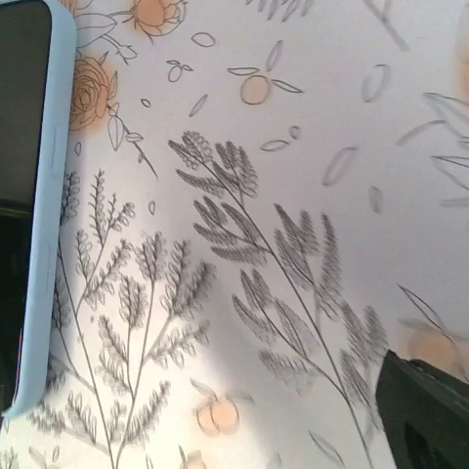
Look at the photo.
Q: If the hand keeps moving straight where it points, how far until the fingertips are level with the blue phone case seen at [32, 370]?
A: Approximately 3.5 cm.
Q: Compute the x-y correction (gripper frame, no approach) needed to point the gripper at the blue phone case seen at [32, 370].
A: 5.6 cm left, then 3.0 cm down.
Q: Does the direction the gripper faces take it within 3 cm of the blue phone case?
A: No.
